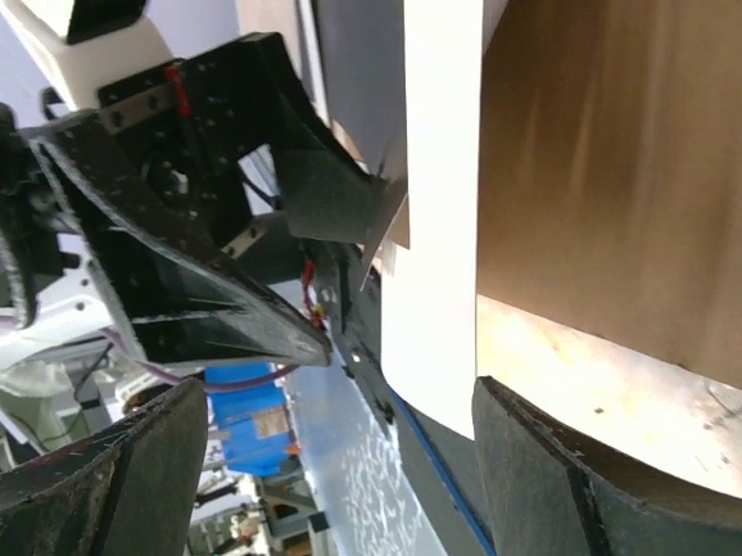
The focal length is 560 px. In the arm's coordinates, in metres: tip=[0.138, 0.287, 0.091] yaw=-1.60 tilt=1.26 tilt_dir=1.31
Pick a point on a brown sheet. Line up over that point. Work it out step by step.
Brown sheet: at (688, 148)
Spot straight below the gripper: (586, 330)
Offset right in the image ≈ 0.013 m
Offset up in the image ≈ 0.062 m
Image right, in the arm's axes = (cos(yaw), sin(yaw)) = (cos(-1.60), sin(-1.60)) = (-0.029, -1.000)
Image up, in the arm's axes = (-sin(yaw), cos(yaw)) = (1.000, -0.029)
Move = offset right × image right + offset up × image up = 0.013 × (-0.029, -1.000) + 0.062 × (1.000, -0.029) = (0.062, -0.015) m
Goal = tip + move = (0.138, 0.287) + (0.062, -0.015) = (0.200, 0.272) m
Distance to move = √(0.062² + (-0.015)²) = 0.064 m
Lined up already (within 0.02 m)? 0.064 ≥ 0.02, so no
